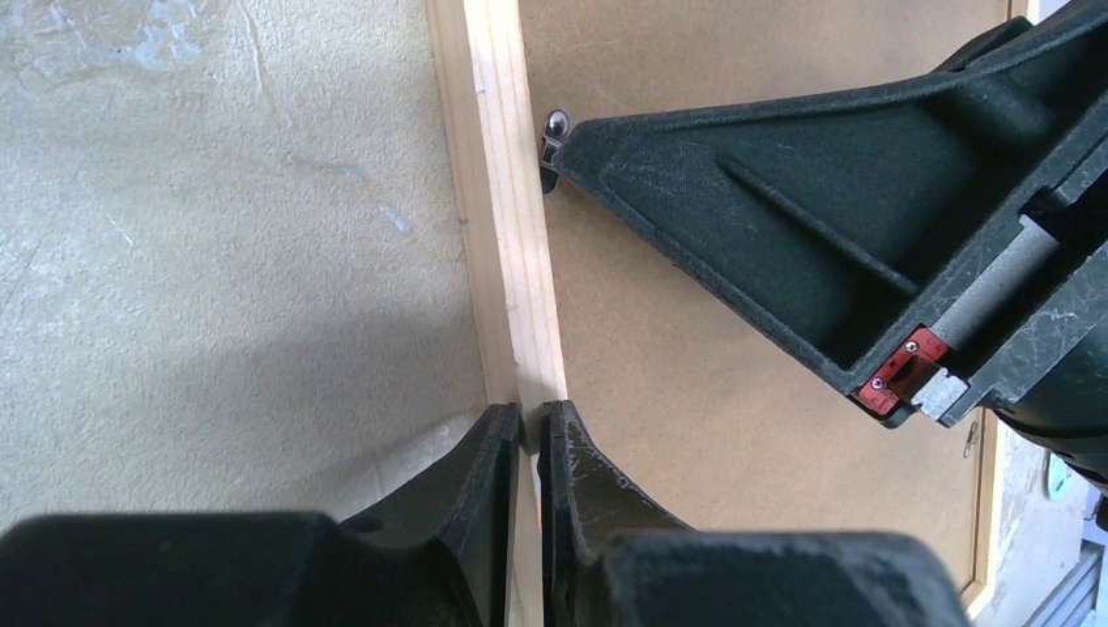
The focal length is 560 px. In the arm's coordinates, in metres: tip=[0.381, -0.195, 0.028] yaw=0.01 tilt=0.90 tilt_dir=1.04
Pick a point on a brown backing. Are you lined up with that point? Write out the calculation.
Brown backing: at (744, 444)
Spot straight below the gripper: (502, 400)
Gap right in the picture ≈ 0.109 m
Gap up in the picture ≈ -0.032 m
Picture right, in the arm's axes = (cos(yaw), sin(yaw)) = (cos(0.01), sin(0.01)) = (1.000, 0.010)
Picture up, in the arm's axes = (-sin(yaw), cos(yaw)) = (-0.010, 1.000)
Move = gap right · picture right + gap up · picture up = 0.109 · (1.000, 0.010) + (-0.032) · (-0.010, 1.000) = (0.109, -0.031) m
Target = tip + move = (0.381, -0.195) + (0.109, -0.031) = (0.490, -0.226) m
Distance to move = √(0.109² + (-0.031)²) = 0.113 m
Lined up (within 0.02 m)? 0.113 ≥ 0.02, so no
